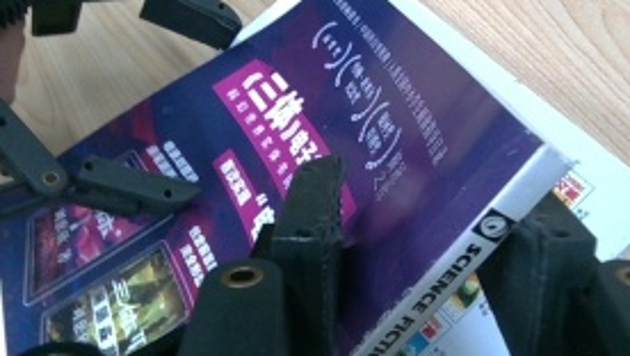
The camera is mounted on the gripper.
How far away does the white-edged magazine at <615, 188> sit from the point where this was shot? Round it.
Answer:
17 centimetres
I'd like the distance from the camera to the surface at <272, 39>. Round it.
Answer:
22 centimetres
The surface at <138, 46> closer than 15 centimetres to the lens? Return a boolean.
Answer:
false
Which is further off, the surface at <578, 238> or the surface at <233, 247>?
Answer:
the surface at <233, 247>
